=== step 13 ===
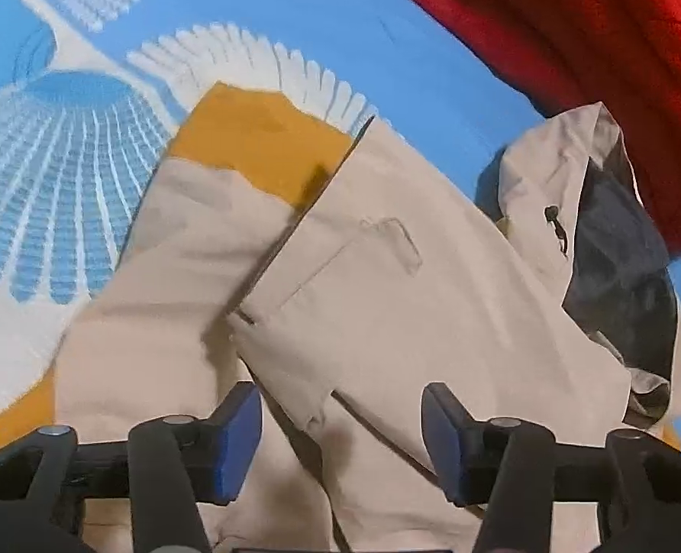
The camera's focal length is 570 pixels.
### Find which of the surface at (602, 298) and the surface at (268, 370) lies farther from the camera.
The surface at (602, 298).

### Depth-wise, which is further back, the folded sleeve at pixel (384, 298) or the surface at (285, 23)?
The surface at (285, 23).

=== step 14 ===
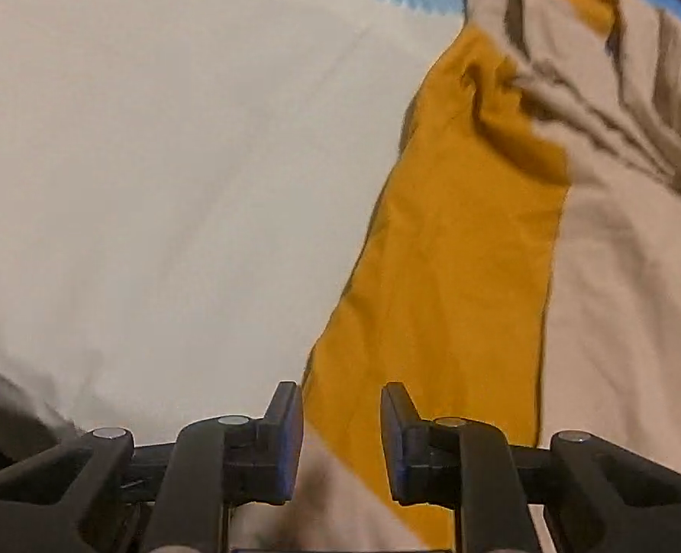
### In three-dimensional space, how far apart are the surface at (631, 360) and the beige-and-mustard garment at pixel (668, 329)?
Roughly 1.3 inches.

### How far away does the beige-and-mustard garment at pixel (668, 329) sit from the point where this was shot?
Roughly 11.9 inches.

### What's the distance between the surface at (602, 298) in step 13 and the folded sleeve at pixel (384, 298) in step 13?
Roughly 10.1 inches.

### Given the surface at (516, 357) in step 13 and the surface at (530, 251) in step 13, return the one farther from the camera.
The surface at (530, 251) in step 13.

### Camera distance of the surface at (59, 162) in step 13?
Roughly 9.3 inches.

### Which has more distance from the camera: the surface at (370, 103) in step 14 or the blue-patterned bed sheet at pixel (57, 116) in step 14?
The surface at (370, 103) in step 14.

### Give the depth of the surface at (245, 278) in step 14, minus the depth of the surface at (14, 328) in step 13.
3.8 inches.

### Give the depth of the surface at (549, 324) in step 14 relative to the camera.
Roughly 12.2 inches.

